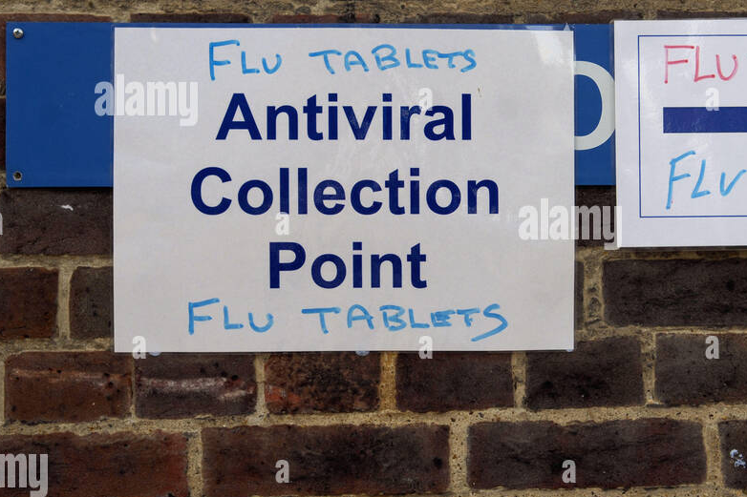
The real-world length of the handwritten sign located at (x=339, y=187) comes to approximately 0.41 meters.
The image puts the handwritten sign located at (x=339, y=187) at a depth of 1.27 meters.
